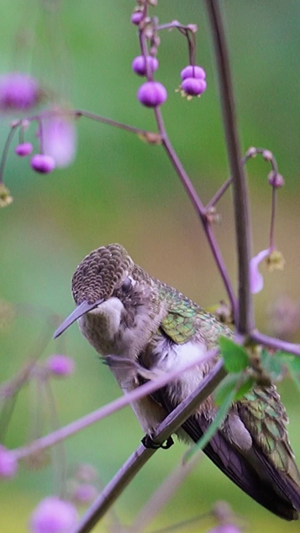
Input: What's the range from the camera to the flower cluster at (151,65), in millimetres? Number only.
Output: 201
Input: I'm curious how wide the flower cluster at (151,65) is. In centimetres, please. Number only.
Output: 1.4
